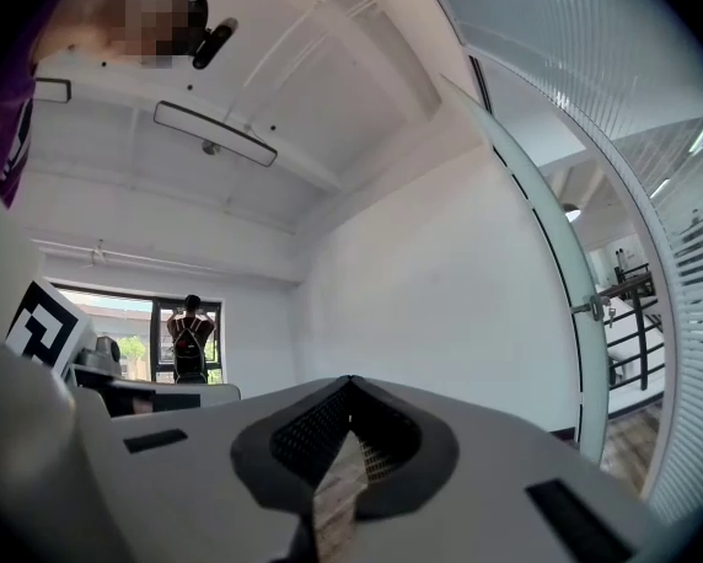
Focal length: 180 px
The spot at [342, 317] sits 2.07 metres from the camera.
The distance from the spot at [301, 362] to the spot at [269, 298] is 1.06 metres.
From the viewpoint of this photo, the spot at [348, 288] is 2.06 metres away.
